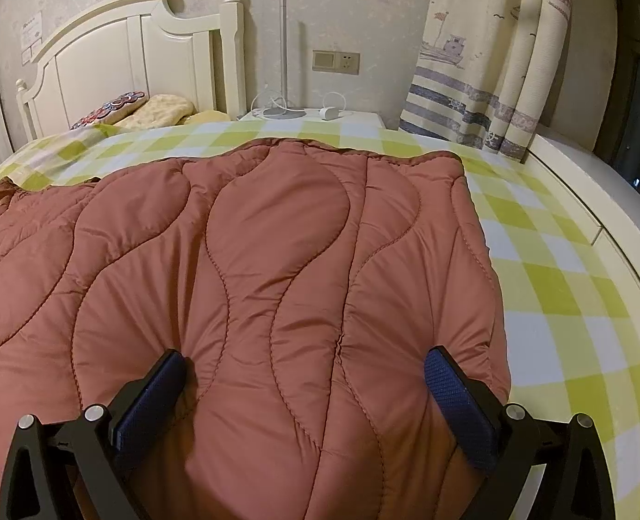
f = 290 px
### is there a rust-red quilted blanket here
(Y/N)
Y.

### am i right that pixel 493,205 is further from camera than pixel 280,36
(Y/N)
N.

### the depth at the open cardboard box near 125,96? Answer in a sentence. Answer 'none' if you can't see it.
none

